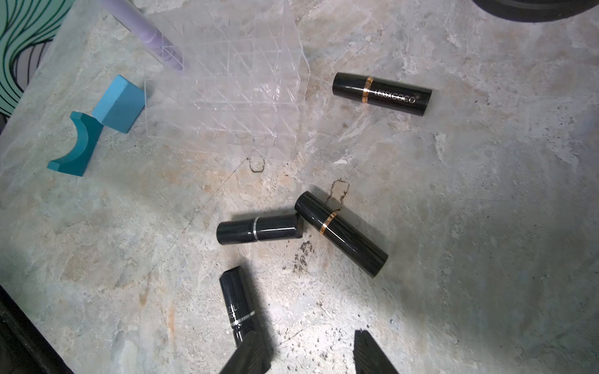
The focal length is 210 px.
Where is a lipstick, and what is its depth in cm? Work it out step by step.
Pixel: (394, 95)
Endpoints: (333, 81), (428, 103)
Size in pixels = √((428 − 333)² + (103 − 81)²) = 98 px
Actual size ≈ 7.2 cm
Distance = focal length × actual size ÷ size in pixels = 210 × 7.2 ÷ 98 = 15.4 cm
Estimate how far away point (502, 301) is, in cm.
13.8
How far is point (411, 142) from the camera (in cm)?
16.0
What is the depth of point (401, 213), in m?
0.158
